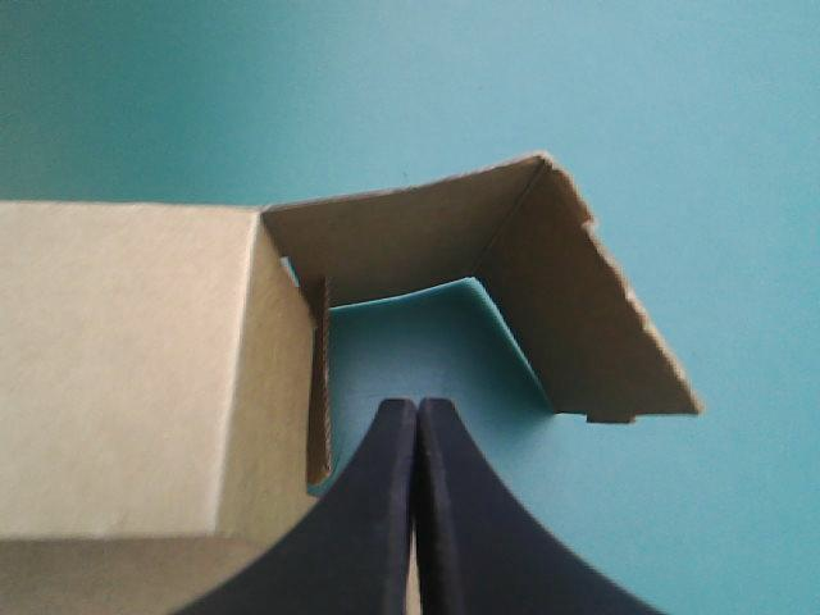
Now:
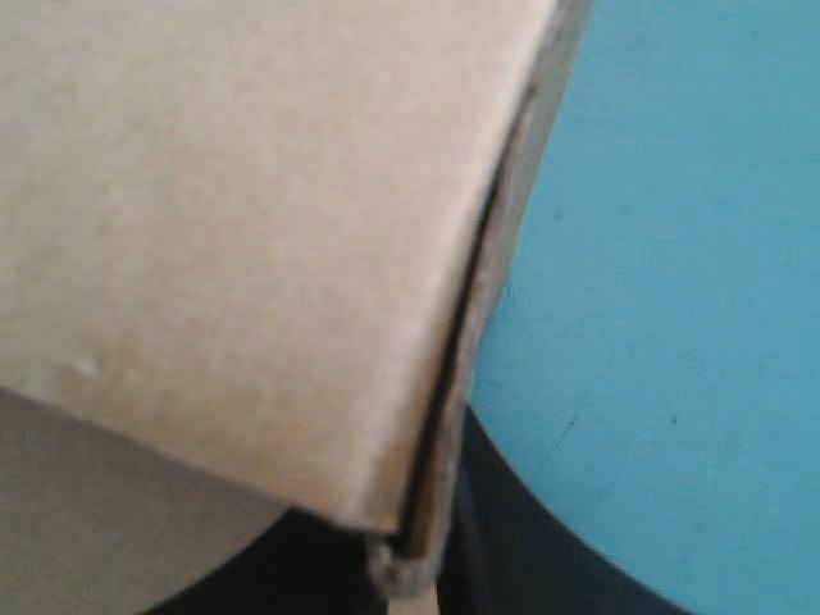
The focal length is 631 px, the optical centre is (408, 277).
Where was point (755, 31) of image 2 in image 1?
[395, 183]
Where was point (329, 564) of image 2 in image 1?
on the gripper
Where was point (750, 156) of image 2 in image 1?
hidden
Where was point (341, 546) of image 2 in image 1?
on the gripper
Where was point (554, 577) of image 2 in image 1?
on the gripper
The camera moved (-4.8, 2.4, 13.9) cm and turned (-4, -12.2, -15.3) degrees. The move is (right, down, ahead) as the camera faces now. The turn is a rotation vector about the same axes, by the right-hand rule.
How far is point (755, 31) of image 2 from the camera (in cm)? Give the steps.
Match in image 1: (395, 183)
Lens distortion: small
Without the rotation = (395, 183) rotated by (4, 12.2, 15.3) degrees = (563, 153)
Disparity in x = 563 - 755 = -192 px
Pixels from centre = 563 - 408 = 155 px
Depth = (focal length * move right - pixels from centre * move ahead) / disparity = (631 * (-4.8) - 155 * 13.9) / (-192) = (-3028.8 - 2154.5) / (-192) = -5183.3 / (-192) = 27.0 cm
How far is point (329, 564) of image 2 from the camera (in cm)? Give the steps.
Match in image 1: it moves with the camera, so can't triangulate
Depth by eye: about 7.0 cm
